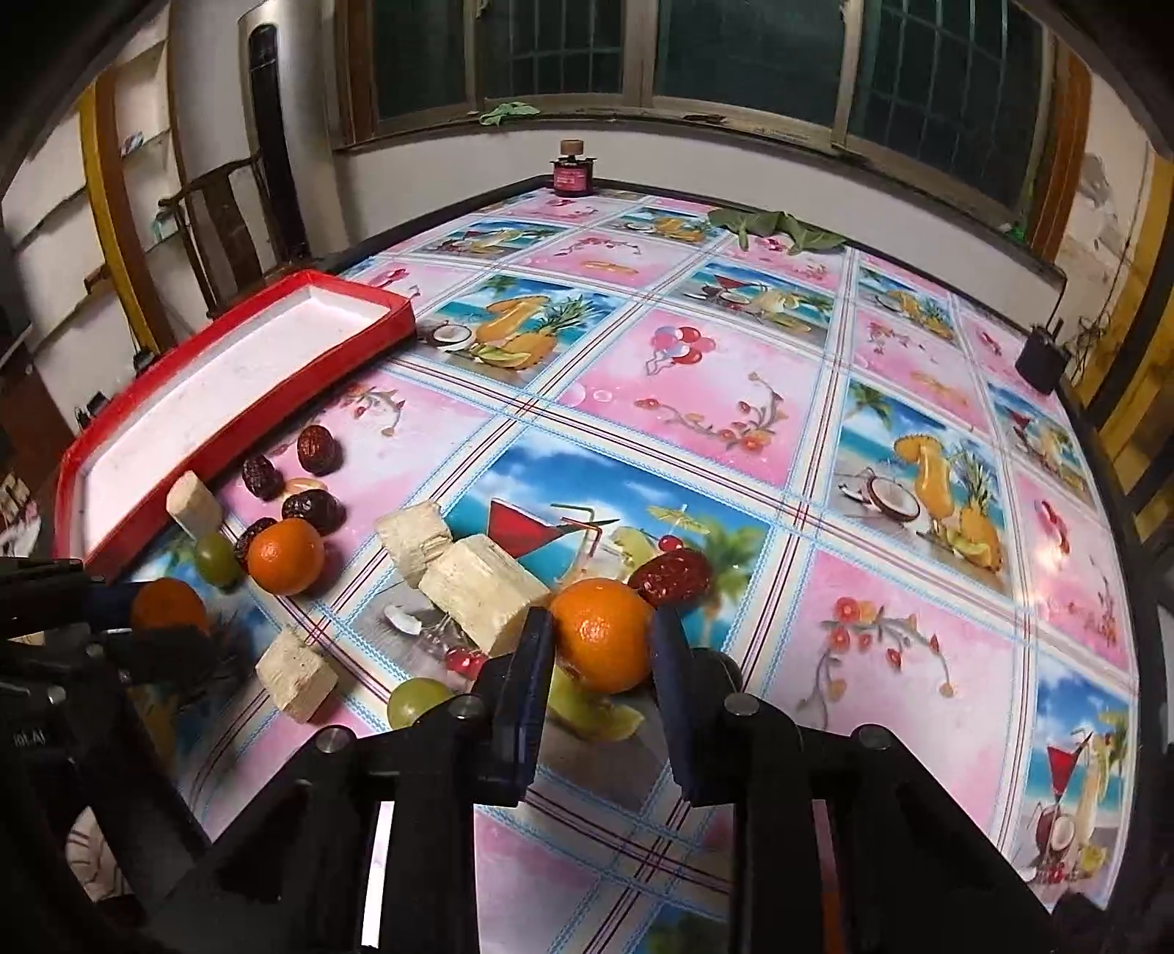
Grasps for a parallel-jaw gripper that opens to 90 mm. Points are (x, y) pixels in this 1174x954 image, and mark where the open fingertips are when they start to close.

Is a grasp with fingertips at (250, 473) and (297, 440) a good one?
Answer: No

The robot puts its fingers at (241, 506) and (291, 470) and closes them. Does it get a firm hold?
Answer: Yes

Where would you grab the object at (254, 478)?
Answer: [[252, 509], [275, 460]]

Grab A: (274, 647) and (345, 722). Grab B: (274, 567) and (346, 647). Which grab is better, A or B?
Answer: A

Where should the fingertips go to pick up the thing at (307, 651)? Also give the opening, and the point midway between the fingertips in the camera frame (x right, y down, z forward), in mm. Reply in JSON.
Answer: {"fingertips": [[265, 747], [347, 613]], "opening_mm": 64, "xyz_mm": [-106, 64, 129]}

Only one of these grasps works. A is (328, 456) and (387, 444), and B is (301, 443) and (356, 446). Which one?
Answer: B

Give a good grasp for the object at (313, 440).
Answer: [[294, 460], [348, 450]]

